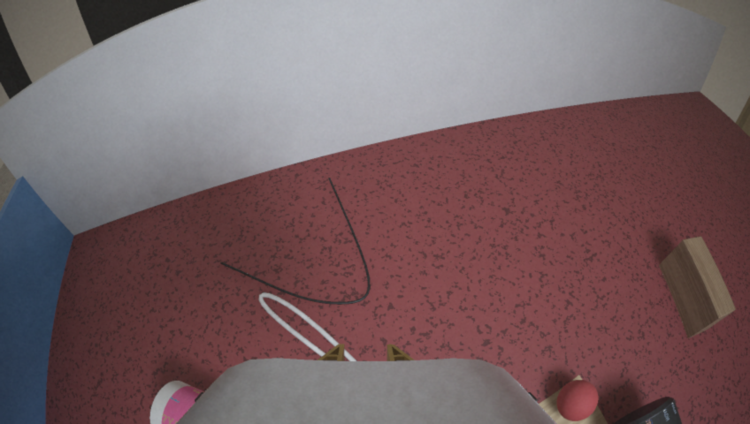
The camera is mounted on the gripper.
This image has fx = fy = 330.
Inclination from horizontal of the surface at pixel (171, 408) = 8 deg
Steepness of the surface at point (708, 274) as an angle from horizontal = 0 deg
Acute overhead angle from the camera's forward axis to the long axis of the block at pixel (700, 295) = 1 deg
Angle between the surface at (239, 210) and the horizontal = 0 deg
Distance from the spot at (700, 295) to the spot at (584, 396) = 0.225 m
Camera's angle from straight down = 40 deg
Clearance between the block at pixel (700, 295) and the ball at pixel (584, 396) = 0.193 m
